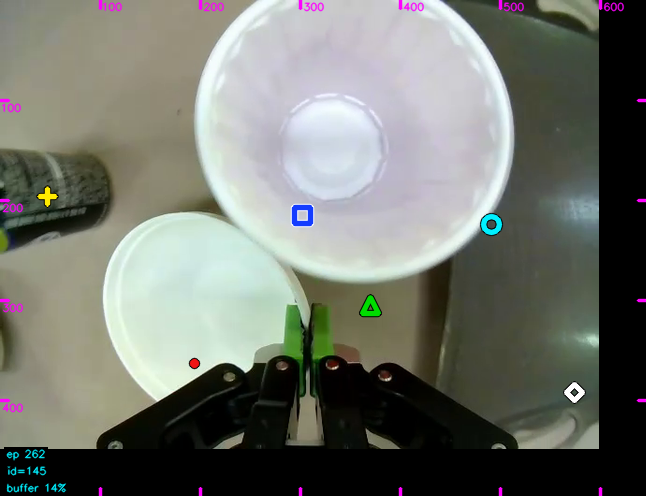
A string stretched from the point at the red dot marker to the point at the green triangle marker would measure 11.6 centimetres.
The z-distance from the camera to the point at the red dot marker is 18.7 centimetres.
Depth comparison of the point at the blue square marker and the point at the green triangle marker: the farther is the point at the green triangle marker.
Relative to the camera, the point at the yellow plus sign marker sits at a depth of 13.0 centimetres.
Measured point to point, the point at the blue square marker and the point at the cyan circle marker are 14.6 centimetres apart.
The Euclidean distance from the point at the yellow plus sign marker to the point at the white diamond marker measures 43.3 centimetres.
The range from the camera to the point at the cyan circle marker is 20.1 centimetres.
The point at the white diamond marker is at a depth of 22.6 centimetres.
